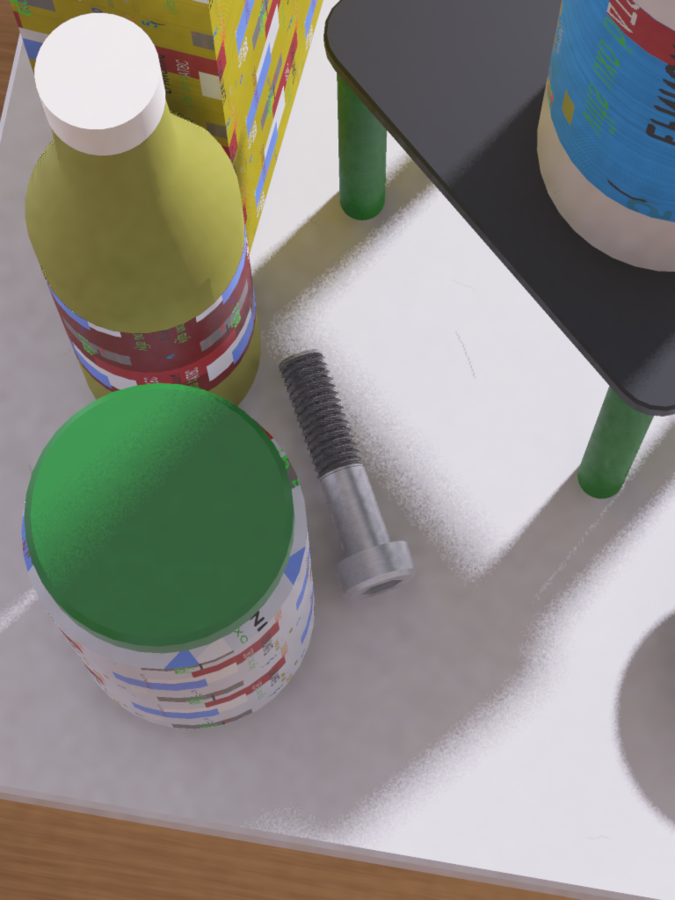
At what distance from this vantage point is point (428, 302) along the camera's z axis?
2.629 ft

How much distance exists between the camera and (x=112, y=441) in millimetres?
640

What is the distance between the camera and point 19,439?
791 mm

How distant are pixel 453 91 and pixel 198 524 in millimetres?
149

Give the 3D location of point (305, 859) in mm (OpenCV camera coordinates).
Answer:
(-20, 258, 1512)

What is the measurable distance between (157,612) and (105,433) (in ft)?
0.17

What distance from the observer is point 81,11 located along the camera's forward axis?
2.070ft

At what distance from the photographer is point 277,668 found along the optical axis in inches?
28.42

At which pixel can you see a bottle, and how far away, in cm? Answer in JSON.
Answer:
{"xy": [138, 221], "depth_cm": 62.7}

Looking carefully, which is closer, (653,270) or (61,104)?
(61,104)

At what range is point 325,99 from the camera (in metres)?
0.82

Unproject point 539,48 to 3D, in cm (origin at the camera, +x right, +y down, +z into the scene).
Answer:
(5.8, -11.5, 68.7)

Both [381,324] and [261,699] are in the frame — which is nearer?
[261,699]

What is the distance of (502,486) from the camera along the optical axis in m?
0.79

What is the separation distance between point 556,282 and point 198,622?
141 mm

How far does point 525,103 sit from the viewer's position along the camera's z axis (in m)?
0.68

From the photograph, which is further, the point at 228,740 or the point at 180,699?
the point at 228,740

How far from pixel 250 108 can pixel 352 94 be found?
35 mm
